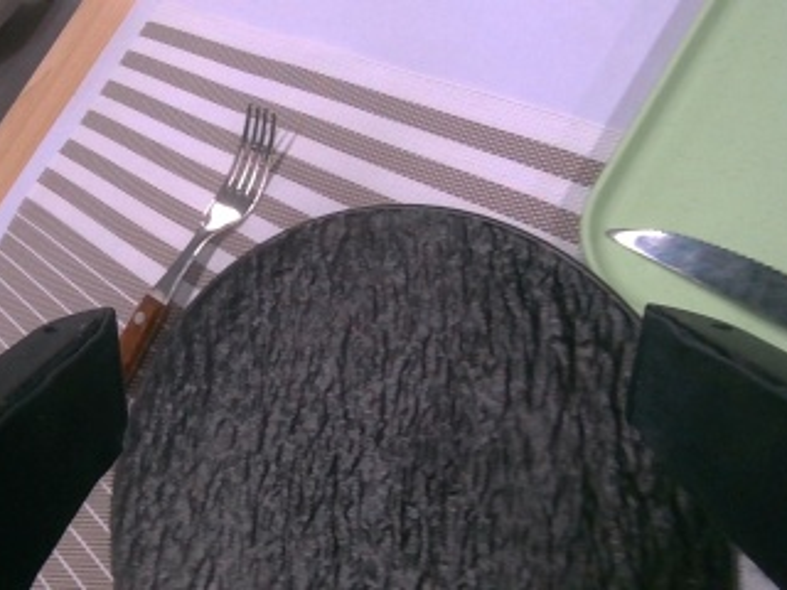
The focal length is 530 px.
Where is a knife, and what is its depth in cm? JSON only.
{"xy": [785, 301], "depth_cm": 16.0}
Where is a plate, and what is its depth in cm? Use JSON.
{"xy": [724, 173], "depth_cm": 17.8}
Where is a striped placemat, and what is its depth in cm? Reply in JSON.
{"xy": [394, 136], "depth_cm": 23.8}
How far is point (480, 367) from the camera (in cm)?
18.3
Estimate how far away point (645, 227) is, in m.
0.182
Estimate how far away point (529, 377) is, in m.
0.174
